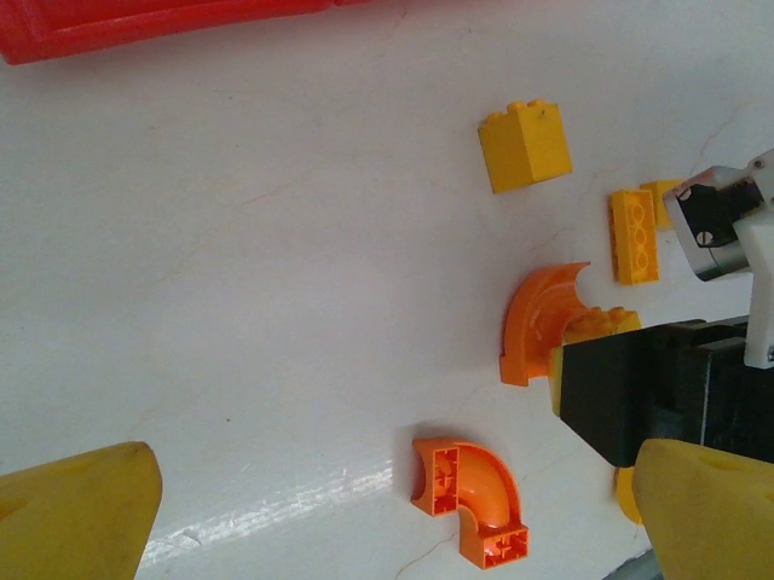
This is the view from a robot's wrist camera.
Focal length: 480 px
- If a grasp were aimed at the exact centre of this view, on which side of the yellow brick at (523, 138) would the gripper close, left or right?
- left
- If this photo were printed and then turned round through a half circle, which side would the yellow brick at (523, 138) be on, right or left?
- left
